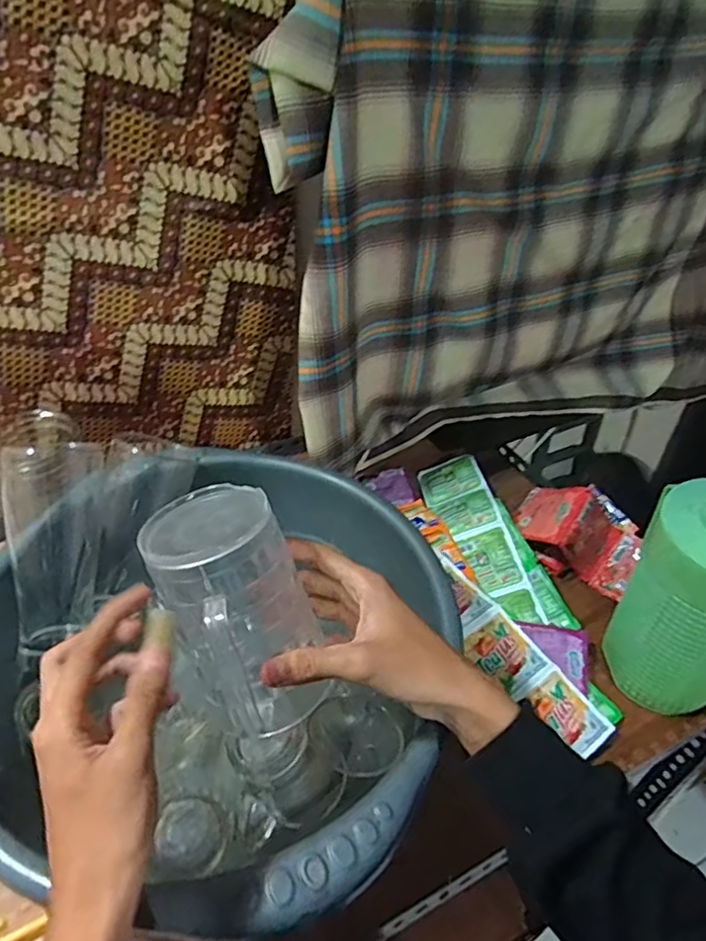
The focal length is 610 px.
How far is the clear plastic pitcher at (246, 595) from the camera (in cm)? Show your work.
Edge pixels: (190, 492), (287, 730)
True size: about 15.4 cm
Apparent size = sqrt((287 - 190)^2 + (730 - 492)^2) = 257 px
Distance from the camera = focal length * true size / apparent size = 610 * 15.4 / 257 = 36.6 cm
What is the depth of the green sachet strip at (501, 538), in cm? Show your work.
Edge pixels: (440, 464), (544, 624)
True size: about 21.0 cm
Apparent size = sqrt((544 - 440)^2 + (624 - 464)^2) = 191 px
Distance from the camera = focal length * true size / apparent size = 610 * 21.0 / 191 = 67.1 cm
